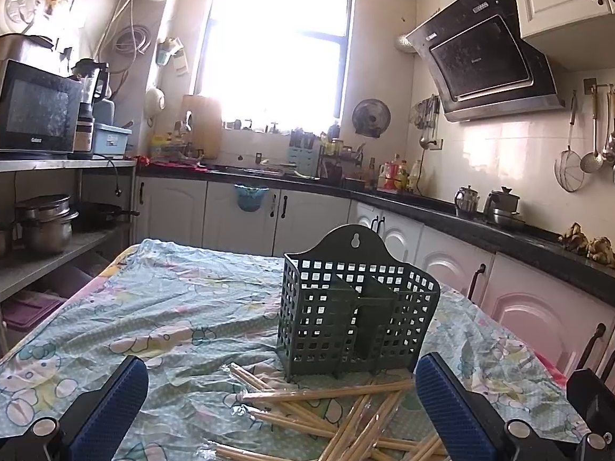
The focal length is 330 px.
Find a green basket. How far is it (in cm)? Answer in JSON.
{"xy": [355, 308], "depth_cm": 33.1}
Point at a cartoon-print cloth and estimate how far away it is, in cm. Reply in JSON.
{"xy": [190, 310], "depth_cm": 45.8}
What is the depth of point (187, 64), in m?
1.986
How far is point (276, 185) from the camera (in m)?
1.764
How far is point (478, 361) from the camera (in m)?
0.402
